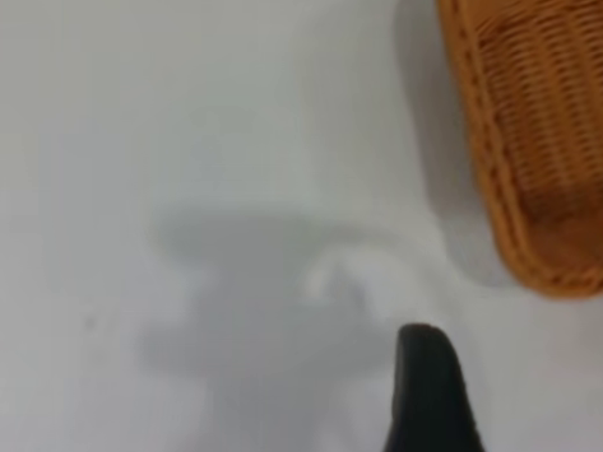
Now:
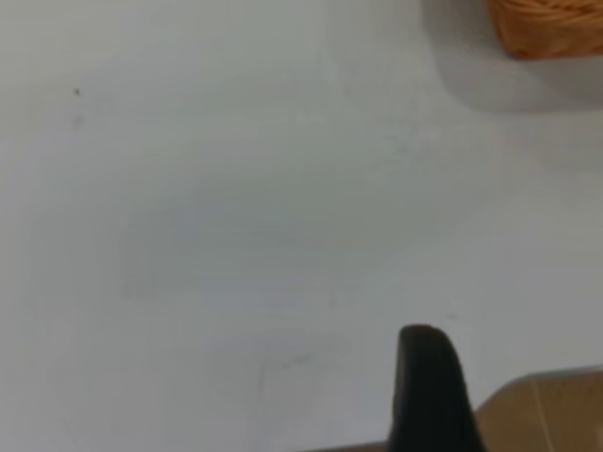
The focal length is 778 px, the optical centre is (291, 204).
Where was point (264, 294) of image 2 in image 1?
out of view
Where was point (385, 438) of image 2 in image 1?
on the gripper
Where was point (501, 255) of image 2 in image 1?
[518, 449]
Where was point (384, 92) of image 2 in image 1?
[391, 287]
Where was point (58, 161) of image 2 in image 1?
[86, 410]
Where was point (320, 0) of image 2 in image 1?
[314, 186]
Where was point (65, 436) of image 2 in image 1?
out of view
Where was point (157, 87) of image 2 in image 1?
[166, 313]
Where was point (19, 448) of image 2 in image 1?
out of view
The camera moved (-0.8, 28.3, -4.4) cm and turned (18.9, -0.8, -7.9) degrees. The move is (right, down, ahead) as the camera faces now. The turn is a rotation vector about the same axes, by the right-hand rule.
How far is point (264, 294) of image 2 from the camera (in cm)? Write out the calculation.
Same point in image 1: out of view, so can't triangulate
Depth ≈ 43.2 cm
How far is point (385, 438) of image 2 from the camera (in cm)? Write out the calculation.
Same point in image 1: it moves with the camera, so can't triangulate
Depth ≈ 9.3 cm
